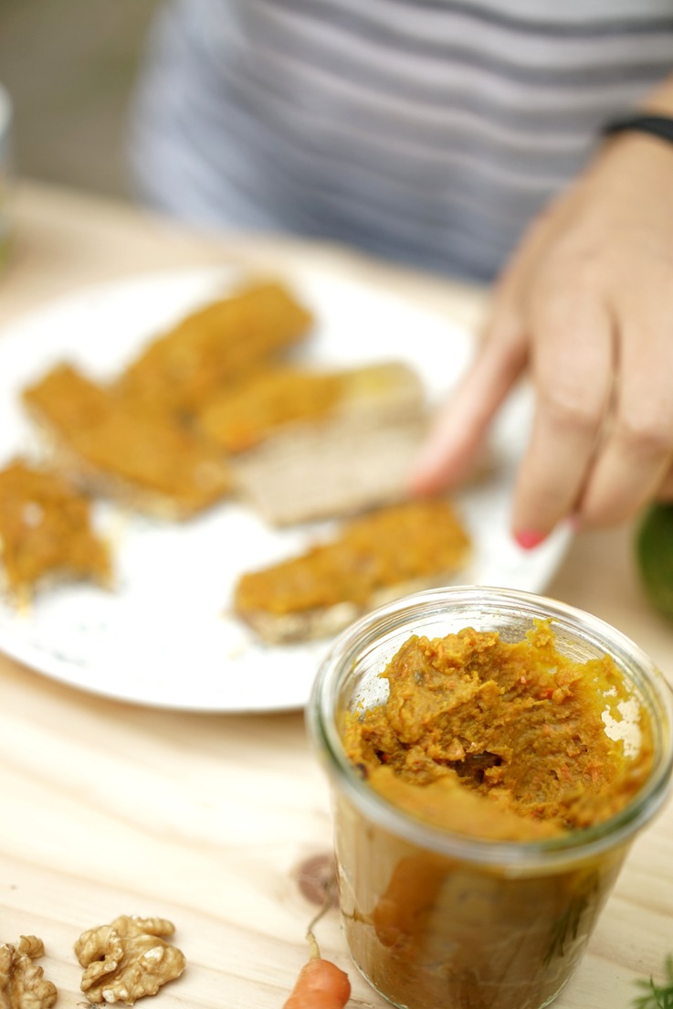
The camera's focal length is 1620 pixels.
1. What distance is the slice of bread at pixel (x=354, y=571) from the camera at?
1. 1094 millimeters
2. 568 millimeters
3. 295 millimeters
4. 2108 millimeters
2
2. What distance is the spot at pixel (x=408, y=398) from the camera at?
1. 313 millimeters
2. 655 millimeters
2
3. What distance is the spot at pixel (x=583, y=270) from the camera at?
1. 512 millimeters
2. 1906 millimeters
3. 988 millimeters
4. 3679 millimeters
1
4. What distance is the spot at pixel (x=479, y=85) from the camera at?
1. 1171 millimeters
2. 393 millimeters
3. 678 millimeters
3
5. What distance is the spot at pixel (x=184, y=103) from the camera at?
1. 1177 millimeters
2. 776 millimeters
2
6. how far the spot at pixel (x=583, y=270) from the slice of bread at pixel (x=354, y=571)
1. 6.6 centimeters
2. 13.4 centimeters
2
